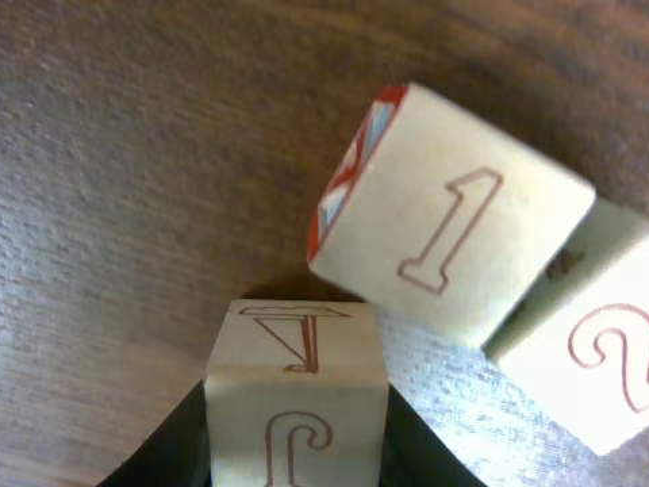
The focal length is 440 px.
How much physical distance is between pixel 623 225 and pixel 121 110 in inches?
3.59

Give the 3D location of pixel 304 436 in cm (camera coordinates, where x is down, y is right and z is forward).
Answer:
(3.3, -0.3, 7.4)

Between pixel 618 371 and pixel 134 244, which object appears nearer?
pixel 618 371

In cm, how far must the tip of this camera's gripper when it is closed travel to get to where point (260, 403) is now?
2.4

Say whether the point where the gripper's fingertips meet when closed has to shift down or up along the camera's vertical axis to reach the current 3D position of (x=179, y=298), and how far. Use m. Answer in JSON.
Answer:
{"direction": "up", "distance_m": 0.022}

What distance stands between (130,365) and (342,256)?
7.2 centimetres

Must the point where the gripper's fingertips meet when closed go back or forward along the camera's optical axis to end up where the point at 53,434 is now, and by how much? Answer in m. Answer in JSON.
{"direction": "forward", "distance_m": 0.019}

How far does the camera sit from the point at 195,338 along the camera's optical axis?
0.342 ft

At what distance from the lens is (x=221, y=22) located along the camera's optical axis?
0.270 feet

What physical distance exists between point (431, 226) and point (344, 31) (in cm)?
4.4

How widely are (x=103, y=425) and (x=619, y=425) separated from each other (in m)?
0.12

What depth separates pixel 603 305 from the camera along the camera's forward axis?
67 mm

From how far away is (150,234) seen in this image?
0.10 metres

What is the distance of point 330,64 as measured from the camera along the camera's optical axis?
0.09 m

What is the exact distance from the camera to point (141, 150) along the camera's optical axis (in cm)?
9.0

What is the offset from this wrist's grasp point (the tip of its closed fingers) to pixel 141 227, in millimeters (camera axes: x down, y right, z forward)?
(-38, -34, 1)

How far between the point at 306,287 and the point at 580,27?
0.07 meters

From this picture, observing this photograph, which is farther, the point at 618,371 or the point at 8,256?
the point at 8,256

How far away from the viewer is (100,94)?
8.6 cm

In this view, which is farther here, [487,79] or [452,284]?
[487,79]

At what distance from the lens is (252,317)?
9.0 centimetres

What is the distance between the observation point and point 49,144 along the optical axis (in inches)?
3.50

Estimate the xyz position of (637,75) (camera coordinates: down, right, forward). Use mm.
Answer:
(-32, 59, 87)

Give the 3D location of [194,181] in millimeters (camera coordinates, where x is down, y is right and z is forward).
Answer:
(-13, -28, 92)

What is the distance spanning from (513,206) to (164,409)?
9.6cm
